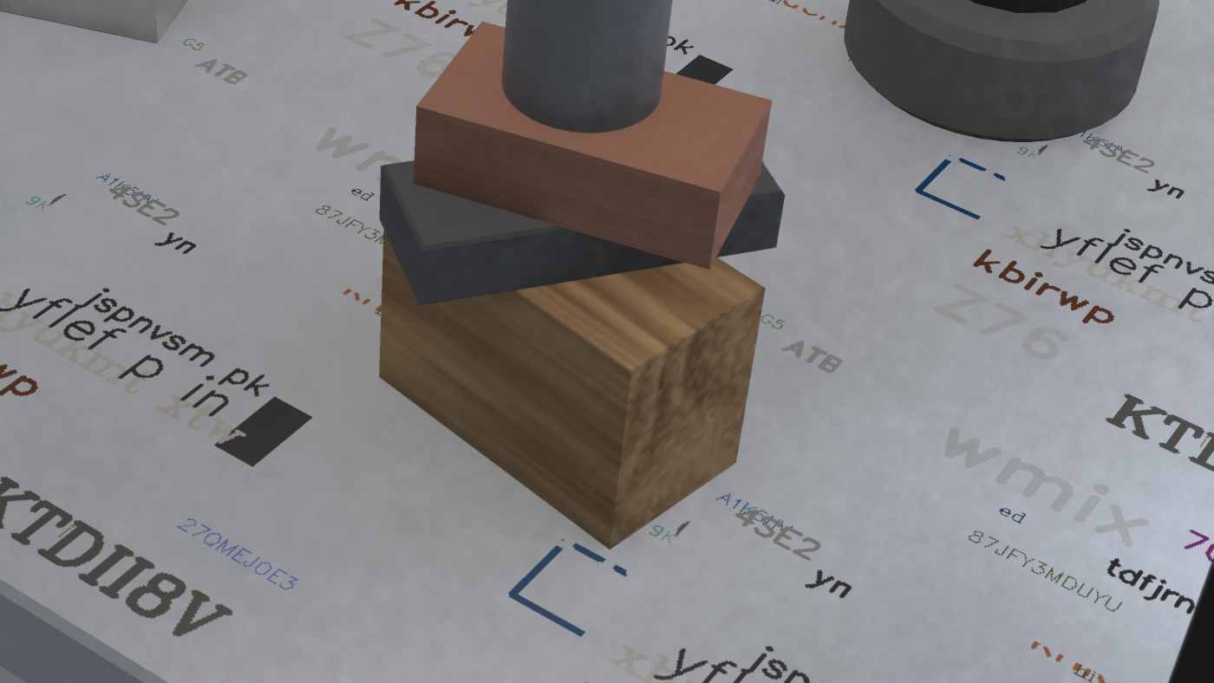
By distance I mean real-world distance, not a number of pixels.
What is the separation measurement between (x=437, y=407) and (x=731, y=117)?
0.109 meters

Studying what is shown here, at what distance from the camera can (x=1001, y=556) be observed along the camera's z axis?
55.5 centimetres

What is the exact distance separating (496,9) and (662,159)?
0.226m

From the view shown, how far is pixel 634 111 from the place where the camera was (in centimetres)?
51.0

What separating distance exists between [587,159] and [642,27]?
0.031 metres

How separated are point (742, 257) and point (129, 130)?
0.574 feet

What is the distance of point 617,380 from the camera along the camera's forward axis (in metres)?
0.514

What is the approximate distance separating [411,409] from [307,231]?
0.075m

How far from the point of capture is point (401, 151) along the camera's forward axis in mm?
657

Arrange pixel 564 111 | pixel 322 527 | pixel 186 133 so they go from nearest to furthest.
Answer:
1. pixel 564 111
2. pixel 322 527
3. pixel 186 133

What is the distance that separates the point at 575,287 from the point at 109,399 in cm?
12.4

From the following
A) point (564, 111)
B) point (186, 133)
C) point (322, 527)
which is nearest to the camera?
point (564, 111)

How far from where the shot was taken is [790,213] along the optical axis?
0.651 metres

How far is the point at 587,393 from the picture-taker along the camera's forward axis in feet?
1.720

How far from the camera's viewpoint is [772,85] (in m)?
0.699

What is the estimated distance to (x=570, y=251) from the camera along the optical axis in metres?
0.524

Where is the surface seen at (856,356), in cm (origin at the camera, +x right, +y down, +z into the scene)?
(6.5, 0.4, 60.6)

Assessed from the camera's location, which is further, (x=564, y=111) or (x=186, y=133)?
(x=186, y=133)

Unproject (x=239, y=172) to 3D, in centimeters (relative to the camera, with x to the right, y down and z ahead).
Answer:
(-10.1, -4.7, 64.4)

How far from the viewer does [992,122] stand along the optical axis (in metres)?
0.678

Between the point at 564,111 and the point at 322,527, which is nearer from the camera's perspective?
the point at 564,111

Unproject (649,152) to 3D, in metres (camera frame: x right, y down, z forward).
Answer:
(0.009, -0.041, 0.506)
